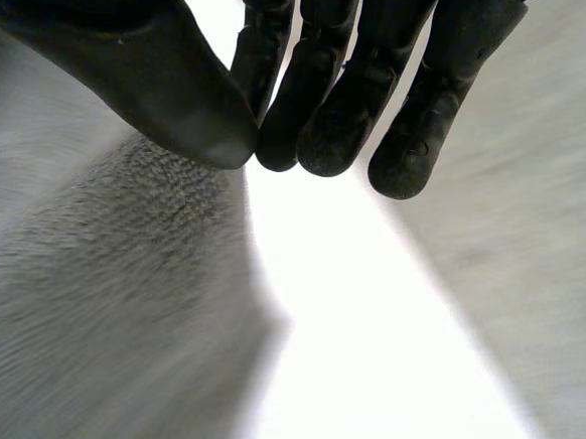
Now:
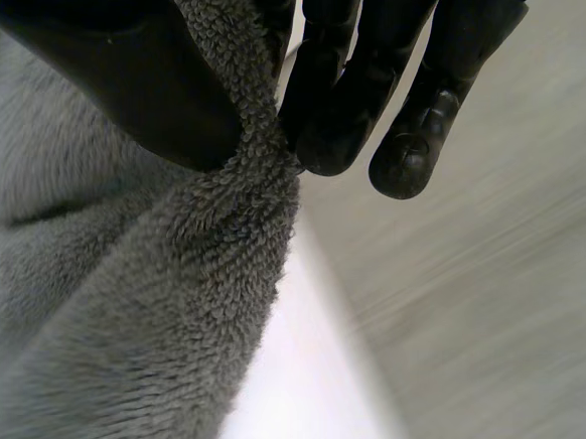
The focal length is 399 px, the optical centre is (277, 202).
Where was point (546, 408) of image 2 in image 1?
[555, 192]
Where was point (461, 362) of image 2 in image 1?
[469, 172]
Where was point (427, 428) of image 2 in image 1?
[441, 241]
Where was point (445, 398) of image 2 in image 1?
[456, 209]
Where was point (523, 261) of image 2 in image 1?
[526, 51]
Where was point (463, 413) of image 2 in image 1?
[474, 218]
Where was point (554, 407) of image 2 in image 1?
[563, 189]
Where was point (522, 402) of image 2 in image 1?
[531, 193]
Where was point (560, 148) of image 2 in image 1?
out of view
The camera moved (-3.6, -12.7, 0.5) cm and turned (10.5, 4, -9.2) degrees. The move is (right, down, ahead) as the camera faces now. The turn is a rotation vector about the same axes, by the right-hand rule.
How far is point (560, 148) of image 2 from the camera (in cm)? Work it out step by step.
Match in image 1: out of view, so can't triangulate
Depth by eye ≈ 54.2 cm
